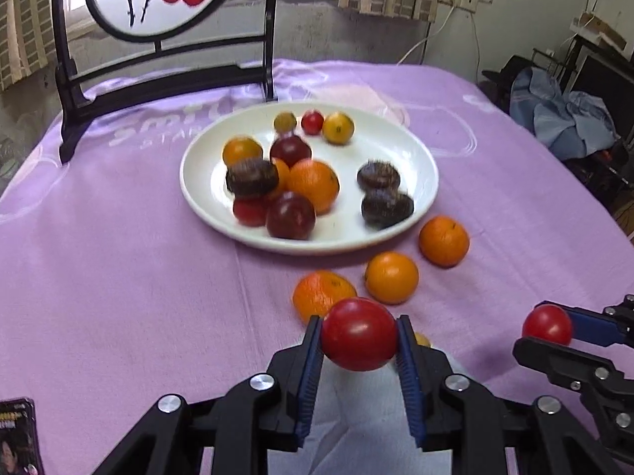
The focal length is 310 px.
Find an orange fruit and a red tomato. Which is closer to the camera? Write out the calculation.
Orange fruit: at (391, 273), depth ≈ 21.2 cm
Red tomato: at (358, 330), depth ≈ 10.5 cm
Depths: 10.5 < 21.2
Answer: red tomato
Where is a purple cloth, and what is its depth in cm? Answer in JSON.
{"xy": [103, 300], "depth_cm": 18.3}
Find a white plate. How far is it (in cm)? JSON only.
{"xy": [341, 230], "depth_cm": 25.9}
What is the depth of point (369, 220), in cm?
25.0
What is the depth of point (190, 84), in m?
0.369
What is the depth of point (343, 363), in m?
0.109
